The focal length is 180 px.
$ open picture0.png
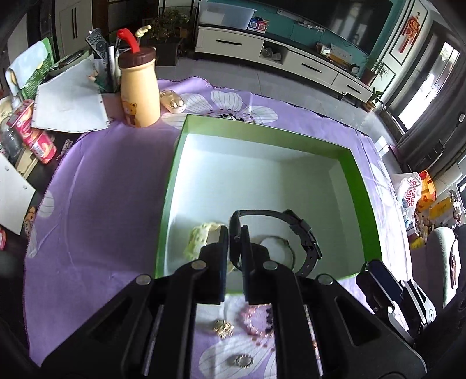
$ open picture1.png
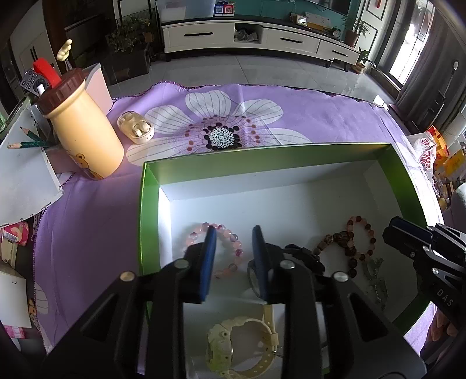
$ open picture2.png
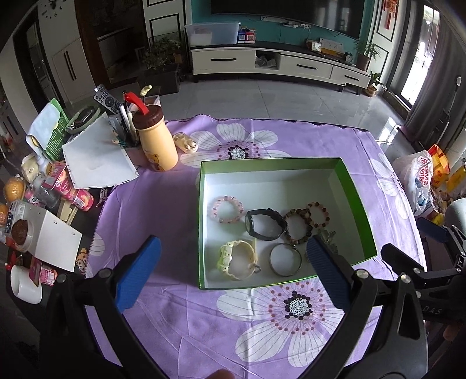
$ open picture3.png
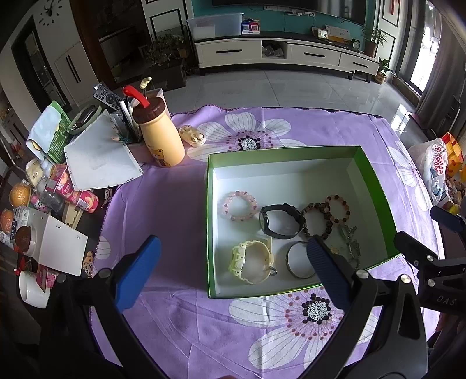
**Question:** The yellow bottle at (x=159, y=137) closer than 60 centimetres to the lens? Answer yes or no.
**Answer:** Yes

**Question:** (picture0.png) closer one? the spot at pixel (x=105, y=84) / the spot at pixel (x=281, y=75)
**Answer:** The spot at pixel (x=105, y=84)

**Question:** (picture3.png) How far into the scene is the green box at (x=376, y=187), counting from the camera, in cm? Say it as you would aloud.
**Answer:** Twenty-three centimetres

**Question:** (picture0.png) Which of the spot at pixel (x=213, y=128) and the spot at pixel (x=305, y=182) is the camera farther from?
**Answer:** The spot at pixel (x=305, y=182)

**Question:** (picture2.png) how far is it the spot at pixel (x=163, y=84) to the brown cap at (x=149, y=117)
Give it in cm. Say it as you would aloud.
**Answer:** One hundred forty-four centimetres

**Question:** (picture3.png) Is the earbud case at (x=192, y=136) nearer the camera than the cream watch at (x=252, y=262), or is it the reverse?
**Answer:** The cream watch

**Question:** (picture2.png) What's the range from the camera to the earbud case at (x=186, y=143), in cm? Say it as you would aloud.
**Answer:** Forty-one centimetres

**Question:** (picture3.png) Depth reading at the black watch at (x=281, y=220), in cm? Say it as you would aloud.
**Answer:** Twenty-eight centimetres

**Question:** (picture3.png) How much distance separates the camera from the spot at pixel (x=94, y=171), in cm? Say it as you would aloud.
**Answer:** Twenty-seven centimetres

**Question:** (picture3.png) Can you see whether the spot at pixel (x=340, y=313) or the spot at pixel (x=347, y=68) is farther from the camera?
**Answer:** The spot at pixel (x=347, y=68)

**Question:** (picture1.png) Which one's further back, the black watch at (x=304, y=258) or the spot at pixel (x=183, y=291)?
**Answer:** The black watch at (x=304, y=258)

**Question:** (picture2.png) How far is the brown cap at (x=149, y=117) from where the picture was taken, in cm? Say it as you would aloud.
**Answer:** Twenty-eight centimetres

